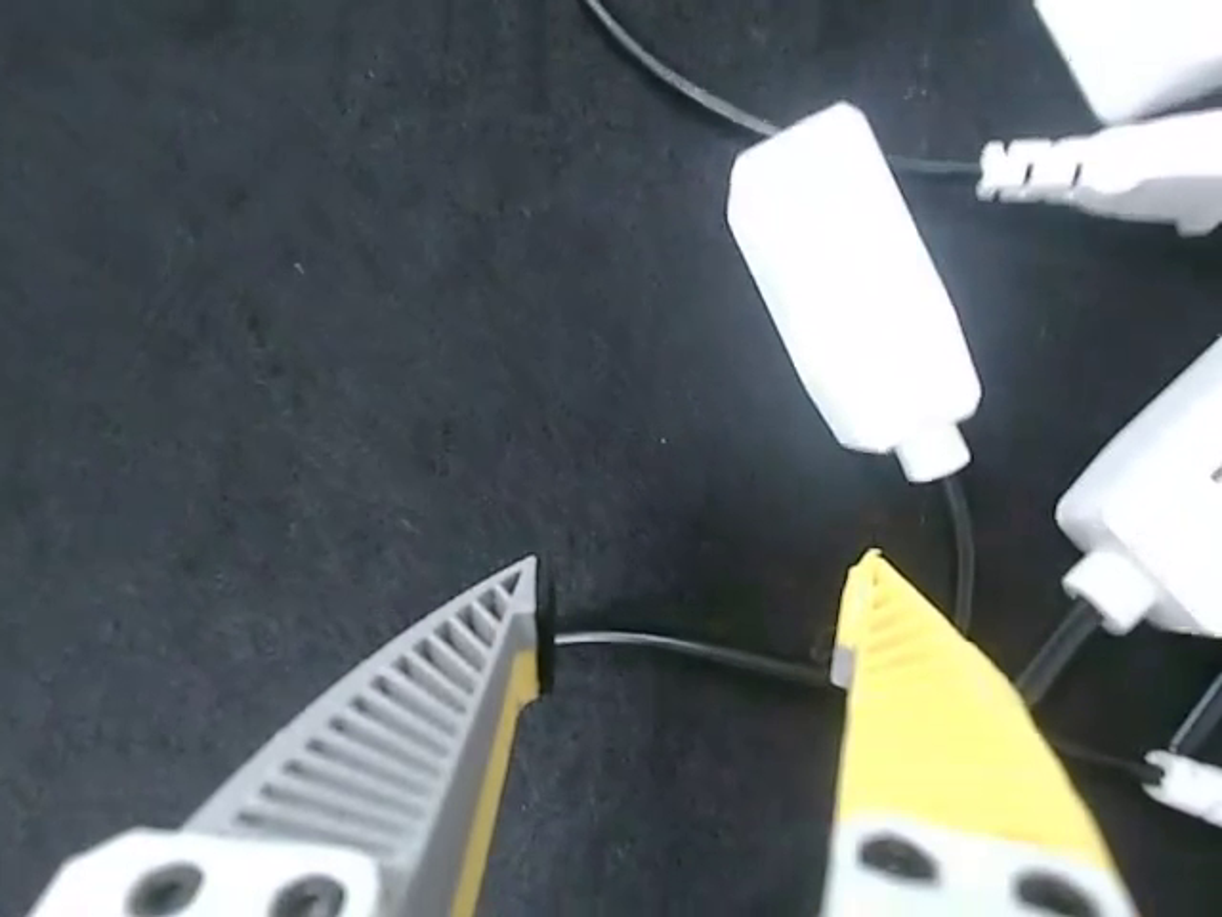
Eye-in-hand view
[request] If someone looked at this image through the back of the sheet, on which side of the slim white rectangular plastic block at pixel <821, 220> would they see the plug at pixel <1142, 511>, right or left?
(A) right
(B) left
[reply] B
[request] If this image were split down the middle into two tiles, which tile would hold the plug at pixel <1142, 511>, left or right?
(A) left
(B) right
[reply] B
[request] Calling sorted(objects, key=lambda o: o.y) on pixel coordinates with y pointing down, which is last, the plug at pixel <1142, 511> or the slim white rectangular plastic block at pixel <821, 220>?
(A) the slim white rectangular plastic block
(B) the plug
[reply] B
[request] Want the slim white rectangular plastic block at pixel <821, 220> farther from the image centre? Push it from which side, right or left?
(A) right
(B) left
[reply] B
